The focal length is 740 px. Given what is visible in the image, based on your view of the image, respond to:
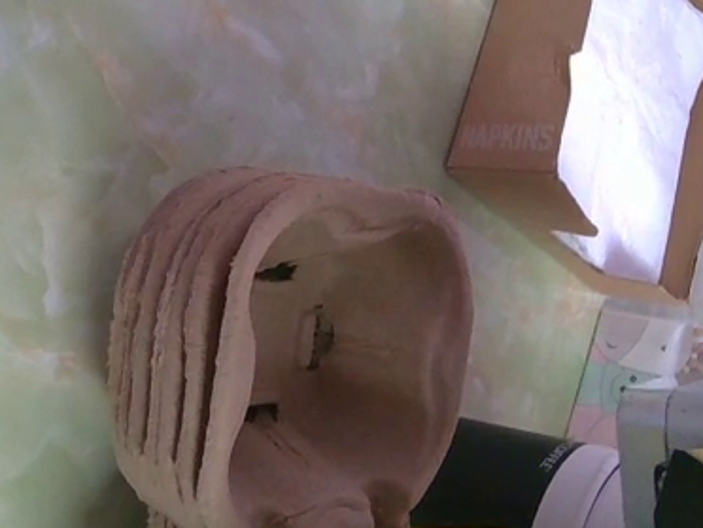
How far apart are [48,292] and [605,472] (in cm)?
20.5

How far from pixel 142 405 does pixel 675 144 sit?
17.06 inches

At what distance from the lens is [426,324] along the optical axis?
9.62 inches

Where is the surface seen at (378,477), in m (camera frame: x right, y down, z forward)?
(0.008, 0.067, 0.243)

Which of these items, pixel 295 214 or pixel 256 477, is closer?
pixel 295 214

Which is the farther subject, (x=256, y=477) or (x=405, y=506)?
(x=405, y=506)

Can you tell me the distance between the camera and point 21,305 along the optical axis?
0.220 metres

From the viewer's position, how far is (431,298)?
24.5 cm

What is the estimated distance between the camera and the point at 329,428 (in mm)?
253

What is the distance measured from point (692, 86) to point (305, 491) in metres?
0.432

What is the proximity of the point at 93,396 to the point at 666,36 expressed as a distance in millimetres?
420

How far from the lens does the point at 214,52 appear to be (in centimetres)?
25.9

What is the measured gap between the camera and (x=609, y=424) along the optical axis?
1.634 feet

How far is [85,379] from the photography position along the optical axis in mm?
240

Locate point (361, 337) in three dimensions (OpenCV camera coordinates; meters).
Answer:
(0.003, 0.024, 0.252)

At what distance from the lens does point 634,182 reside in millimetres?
469

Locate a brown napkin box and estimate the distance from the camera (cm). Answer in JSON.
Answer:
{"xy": [594, 129], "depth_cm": 42.1}

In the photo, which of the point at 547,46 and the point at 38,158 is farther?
the point at 547,46
